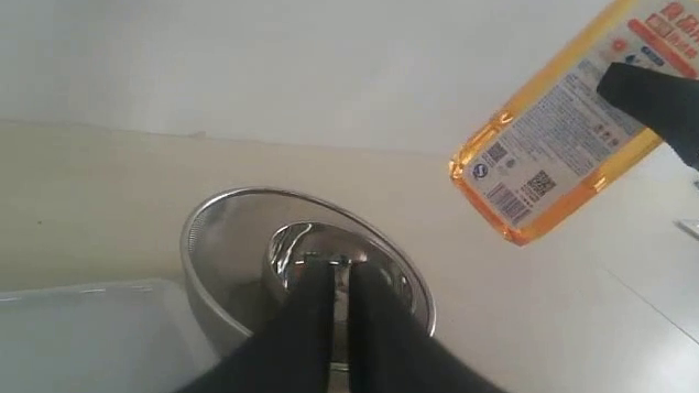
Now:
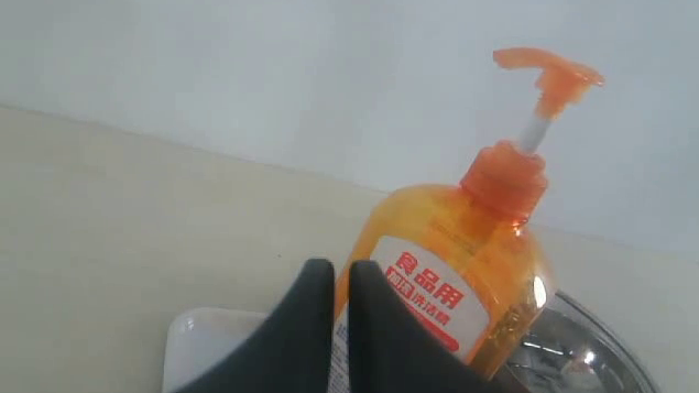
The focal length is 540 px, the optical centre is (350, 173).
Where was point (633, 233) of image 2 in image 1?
[411, 141]
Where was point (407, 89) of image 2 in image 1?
[169, 20]
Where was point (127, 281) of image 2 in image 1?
out of view
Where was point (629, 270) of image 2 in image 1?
[409, 174]
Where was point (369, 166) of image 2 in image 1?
[143, 108]
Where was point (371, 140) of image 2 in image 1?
[139, 79]
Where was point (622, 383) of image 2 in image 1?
[390, 276]
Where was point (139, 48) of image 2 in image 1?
out of view
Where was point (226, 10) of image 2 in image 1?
out of view
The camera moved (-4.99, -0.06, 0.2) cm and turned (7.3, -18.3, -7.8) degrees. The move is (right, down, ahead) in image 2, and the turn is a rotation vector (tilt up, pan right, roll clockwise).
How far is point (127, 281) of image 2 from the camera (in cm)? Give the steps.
Match in image 1: out of view, so can't triangulate
Estimated depth ≈ 44.6 cm
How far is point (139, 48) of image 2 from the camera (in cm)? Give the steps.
Match in image 1: out of view, so can't triangulate
Estimated depth ≈ 59.7 cm
